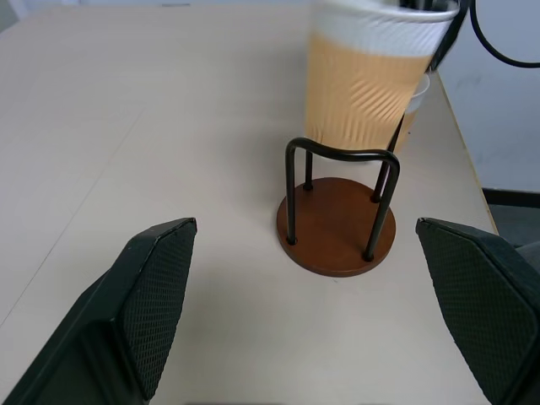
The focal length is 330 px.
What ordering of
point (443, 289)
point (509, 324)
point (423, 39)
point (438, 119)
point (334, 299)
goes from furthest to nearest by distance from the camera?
point (438, 119) → point (334, 299) → point (423, 39) → point (443, 289) → point (509, 324)

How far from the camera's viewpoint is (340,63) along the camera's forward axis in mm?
186

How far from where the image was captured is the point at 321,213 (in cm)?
29.6

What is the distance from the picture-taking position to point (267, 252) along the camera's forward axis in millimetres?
283

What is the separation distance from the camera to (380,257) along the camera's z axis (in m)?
0.26

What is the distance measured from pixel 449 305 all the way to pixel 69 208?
34.6cm

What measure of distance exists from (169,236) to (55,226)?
0.29 metres

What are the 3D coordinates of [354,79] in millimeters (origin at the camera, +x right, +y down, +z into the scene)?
(48, -71, 189)

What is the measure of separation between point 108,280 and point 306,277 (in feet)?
0.70

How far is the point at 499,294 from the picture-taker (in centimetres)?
6.6

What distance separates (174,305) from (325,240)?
20.6 centimetres

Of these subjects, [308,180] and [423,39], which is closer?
[423,39]

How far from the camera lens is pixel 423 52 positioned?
17.7 centimetres

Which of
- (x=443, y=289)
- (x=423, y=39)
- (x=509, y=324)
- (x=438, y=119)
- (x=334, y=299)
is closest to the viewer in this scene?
(x=509, y=324)

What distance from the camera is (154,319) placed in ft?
0.23

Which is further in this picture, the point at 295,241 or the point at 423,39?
the point at 295,241

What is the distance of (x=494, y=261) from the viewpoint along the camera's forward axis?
69mm

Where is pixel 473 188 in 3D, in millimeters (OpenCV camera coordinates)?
(198, -15, 321)

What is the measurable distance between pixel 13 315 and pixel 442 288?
30.8 centimetres

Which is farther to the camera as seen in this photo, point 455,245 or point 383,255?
point 383,255

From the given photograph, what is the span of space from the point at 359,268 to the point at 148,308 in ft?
0.70

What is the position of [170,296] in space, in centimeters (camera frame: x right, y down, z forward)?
(-2.4, 2.2, 8.0)

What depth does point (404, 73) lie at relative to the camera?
0.604ft
